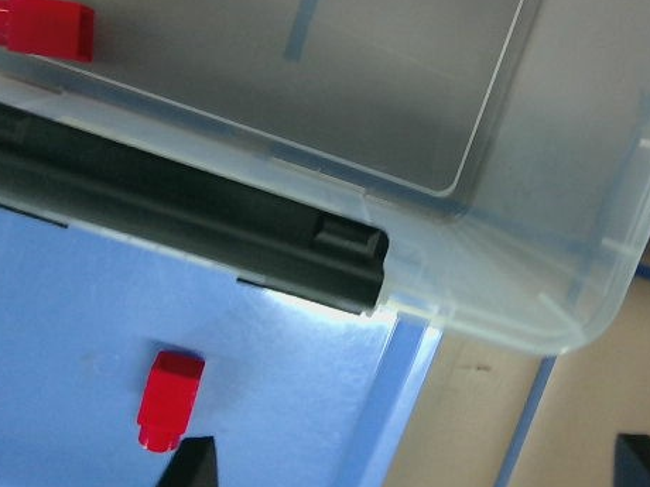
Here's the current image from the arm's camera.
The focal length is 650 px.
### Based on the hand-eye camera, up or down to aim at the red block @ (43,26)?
up

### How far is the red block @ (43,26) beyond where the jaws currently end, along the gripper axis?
211 millimetres

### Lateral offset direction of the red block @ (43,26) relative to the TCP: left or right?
left

